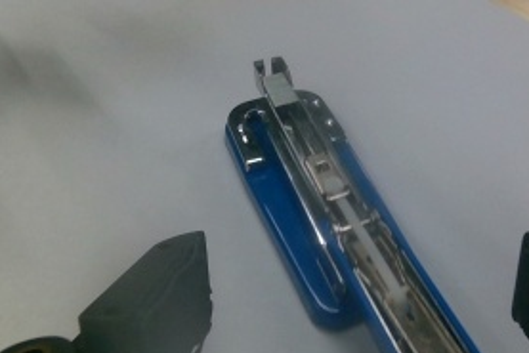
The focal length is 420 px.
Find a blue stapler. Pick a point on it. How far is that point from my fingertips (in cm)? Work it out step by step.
Where the fingertips would meet: at (356, 252), depth ≈ 11.2 cm
Blue stapler: at (359, 275), depth ≈ 14.2 cm
Forward = object depth - fingertip depth = 14.2 - 11.2 = 3.0 cm
Right of the fingertips ≈ 0.3 cm
Down from the fingertips ≈ 1.0 cm
Straight-line distance = √(forward² + right² + down²) = √(3.0² + 0.3² + 1.0²) = 3.2 cm
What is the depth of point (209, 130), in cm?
23.4
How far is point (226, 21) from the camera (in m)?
0.31
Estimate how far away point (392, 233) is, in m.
0.15
